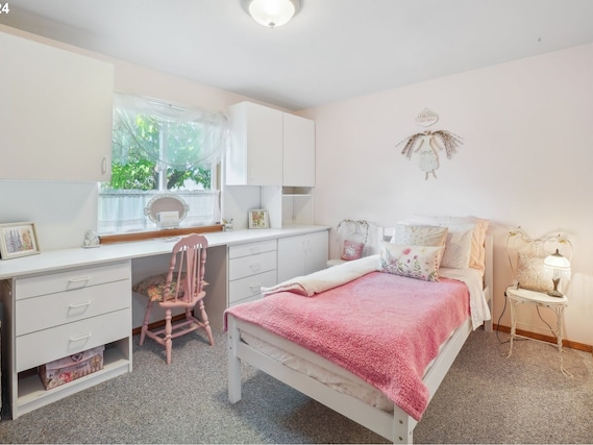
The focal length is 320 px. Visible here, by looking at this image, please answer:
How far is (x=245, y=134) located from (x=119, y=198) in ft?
4.42

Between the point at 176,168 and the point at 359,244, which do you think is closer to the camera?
the point at 176,168

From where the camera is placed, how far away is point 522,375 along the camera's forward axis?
87.6 inches

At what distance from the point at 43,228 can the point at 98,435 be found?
59.6 inches

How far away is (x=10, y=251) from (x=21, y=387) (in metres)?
0.84

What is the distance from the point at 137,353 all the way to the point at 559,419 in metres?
2.78

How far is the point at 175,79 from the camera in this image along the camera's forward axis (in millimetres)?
3104

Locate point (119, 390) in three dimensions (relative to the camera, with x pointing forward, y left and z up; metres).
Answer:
(2.06, 1.13, -1.07)

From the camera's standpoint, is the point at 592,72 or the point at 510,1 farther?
the point at 592,72

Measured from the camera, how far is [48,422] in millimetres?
1766

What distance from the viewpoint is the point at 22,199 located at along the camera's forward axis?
229cm

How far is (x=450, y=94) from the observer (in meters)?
3.13

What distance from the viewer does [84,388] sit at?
2.07 m

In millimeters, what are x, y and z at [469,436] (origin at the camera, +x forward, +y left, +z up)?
(1665, -884, -1093)

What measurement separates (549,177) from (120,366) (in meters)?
3.58

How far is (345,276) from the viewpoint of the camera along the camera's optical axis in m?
2.34

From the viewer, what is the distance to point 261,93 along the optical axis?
364 cm

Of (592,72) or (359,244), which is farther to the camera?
(359,244)

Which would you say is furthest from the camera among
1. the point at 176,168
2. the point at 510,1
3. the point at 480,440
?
the point at 176,168

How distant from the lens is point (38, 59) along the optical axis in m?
2.01

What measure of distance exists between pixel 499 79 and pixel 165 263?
344cm

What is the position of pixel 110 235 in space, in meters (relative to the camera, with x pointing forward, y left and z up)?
(2.72, 1.56, -0.11)

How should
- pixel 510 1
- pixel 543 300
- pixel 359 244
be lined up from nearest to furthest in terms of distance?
1. pixel 510 1
2. pixel 543 300
3. pixel 359 244
